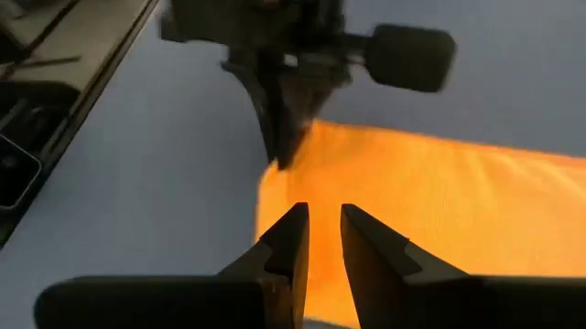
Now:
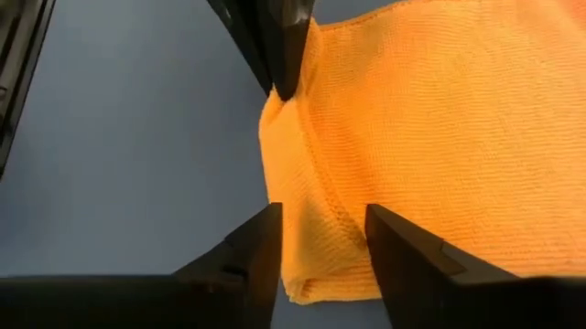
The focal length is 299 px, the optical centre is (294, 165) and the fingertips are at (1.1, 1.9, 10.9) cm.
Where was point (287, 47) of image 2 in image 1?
[292, 141]
